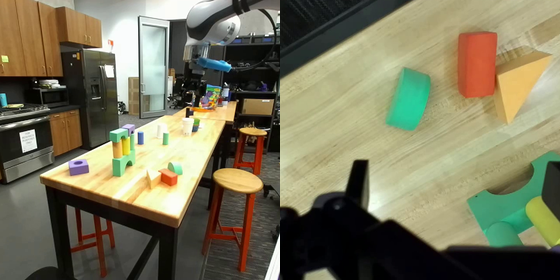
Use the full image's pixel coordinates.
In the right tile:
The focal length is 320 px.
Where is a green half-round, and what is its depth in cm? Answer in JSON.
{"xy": [409, 98], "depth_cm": 39.4}
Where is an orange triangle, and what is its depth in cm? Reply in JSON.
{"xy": [522, 83], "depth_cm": 40.2}
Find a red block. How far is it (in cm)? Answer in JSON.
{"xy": [477, 64], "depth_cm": 38.5}
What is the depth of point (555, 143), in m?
0.487
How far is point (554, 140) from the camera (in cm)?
48.4
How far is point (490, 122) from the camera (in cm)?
46.0
